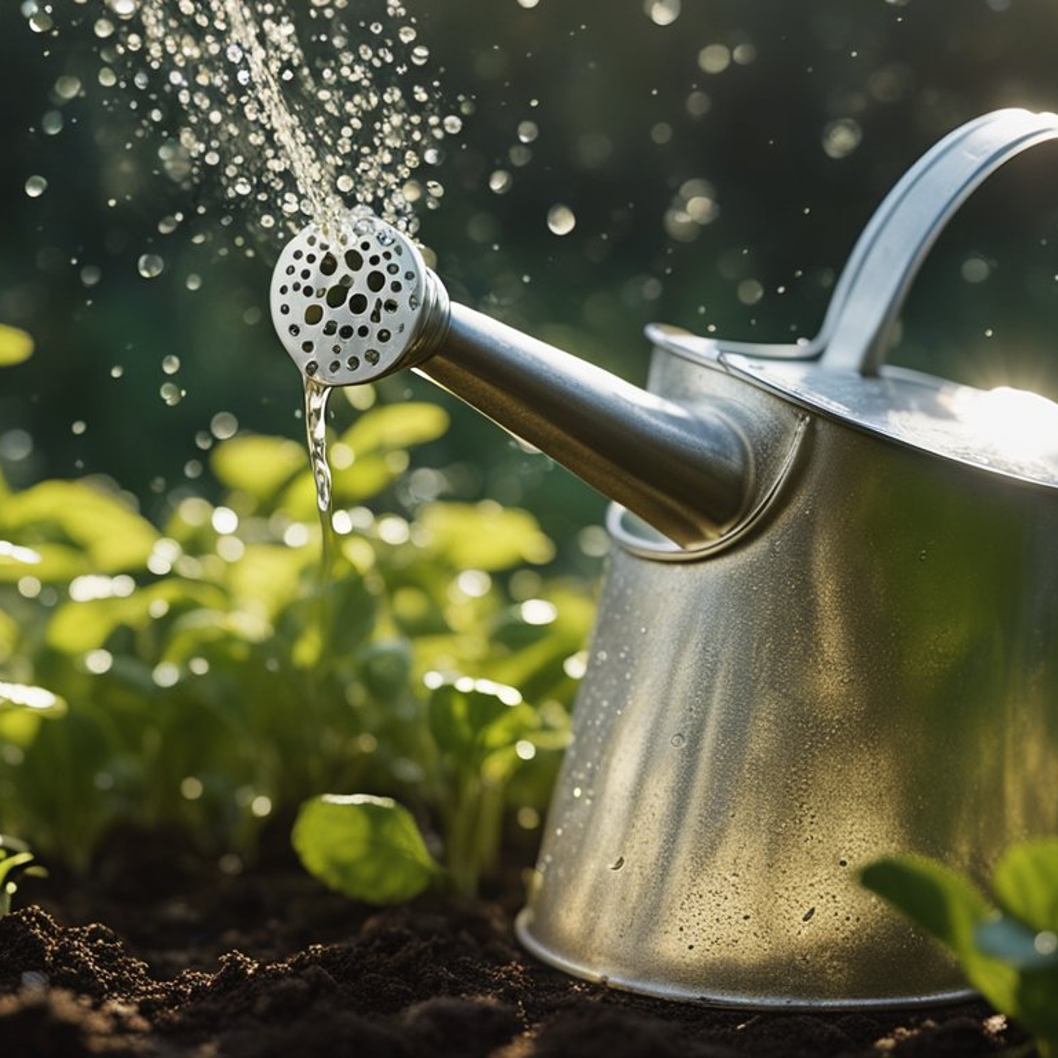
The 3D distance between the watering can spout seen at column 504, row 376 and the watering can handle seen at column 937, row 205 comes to 17.2 cm.
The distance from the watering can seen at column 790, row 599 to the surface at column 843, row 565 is 2.1 cm.
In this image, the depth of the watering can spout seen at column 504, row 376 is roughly 80.9 cm.
